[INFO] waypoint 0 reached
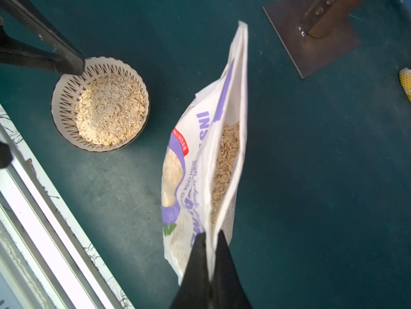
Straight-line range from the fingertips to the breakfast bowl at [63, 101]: 0.230 meters.
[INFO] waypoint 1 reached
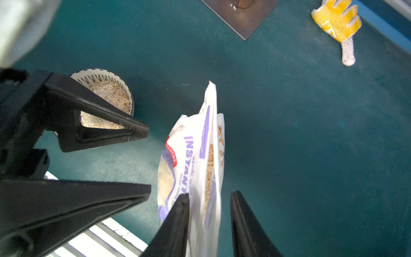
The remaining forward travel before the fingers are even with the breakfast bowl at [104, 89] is 0.166 meters.
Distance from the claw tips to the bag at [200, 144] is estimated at 0.038 meters.
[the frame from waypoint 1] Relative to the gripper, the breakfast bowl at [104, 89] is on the left.
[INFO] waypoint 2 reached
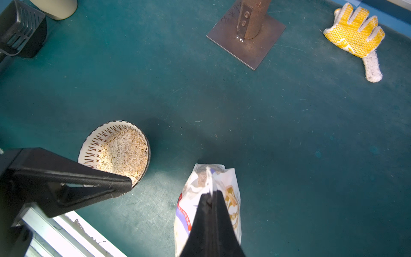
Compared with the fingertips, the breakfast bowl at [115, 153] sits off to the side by 0.157 meters to the left.
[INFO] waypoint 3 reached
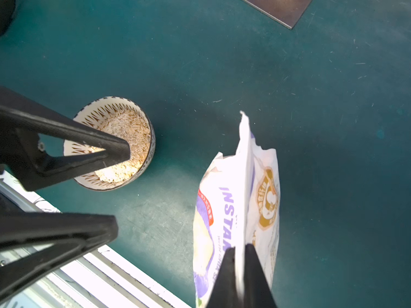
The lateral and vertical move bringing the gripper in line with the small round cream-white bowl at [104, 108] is 0.181 meters to the left and 0.030 meters up.
